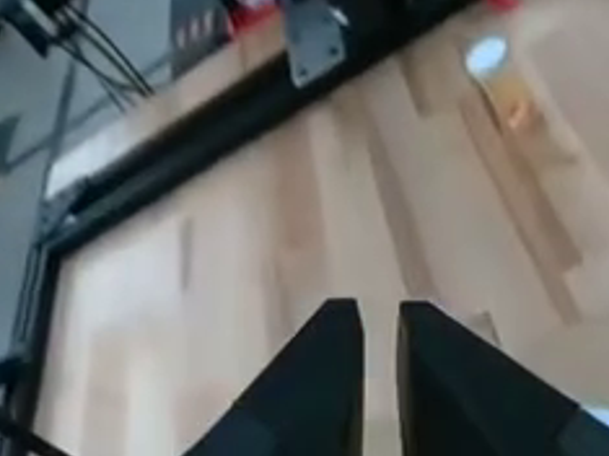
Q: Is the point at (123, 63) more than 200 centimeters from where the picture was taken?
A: no
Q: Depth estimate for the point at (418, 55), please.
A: 65 centimeters
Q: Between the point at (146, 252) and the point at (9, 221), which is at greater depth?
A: the point at (9, 221)
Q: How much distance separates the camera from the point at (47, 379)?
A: 67 centimeters
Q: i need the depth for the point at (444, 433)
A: 8 centimeters
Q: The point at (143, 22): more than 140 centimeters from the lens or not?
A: yes
